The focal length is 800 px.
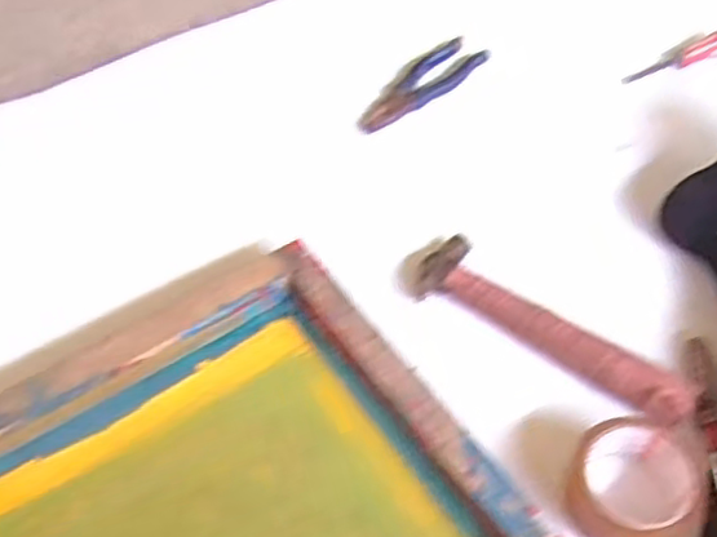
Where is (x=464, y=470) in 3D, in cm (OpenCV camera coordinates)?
(7.9, 15.1, 59.1)

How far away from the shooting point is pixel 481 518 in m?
0.584

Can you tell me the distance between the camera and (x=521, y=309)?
696mm

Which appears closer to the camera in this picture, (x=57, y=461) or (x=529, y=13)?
(x=57, y=461)

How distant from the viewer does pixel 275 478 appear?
24.85 inches

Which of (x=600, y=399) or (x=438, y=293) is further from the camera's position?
(x=438, y=293)

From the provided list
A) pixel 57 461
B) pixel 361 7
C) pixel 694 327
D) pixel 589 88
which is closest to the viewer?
pixel 57 461

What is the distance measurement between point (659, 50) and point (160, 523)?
2.391 ft

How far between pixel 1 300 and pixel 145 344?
234 mm

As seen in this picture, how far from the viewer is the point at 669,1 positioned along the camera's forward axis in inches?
37.47

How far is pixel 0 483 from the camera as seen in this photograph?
60.3 cm

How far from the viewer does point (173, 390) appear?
0.656 metres

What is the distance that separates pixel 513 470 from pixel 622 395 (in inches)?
4.51

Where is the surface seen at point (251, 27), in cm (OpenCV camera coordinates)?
(-13.2, -29.9, 99.7)

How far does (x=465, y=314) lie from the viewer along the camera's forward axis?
710 millimetres

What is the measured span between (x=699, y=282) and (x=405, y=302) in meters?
0.268

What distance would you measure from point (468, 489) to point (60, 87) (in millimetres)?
646

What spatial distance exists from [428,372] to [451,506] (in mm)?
134

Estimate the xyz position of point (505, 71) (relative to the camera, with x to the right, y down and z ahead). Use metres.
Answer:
(0.167, -0.223, 0.897)

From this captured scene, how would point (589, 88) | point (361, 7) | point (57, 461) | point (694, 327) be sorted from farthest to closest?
point (361, 7) > point (589, 88) > point (694, 327) > point (57, 461)

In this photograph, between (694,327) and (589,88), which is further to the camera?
(589,88)

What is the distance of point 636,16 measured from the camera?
94.6 cm

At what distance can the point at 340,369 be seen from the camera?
0.670 meters
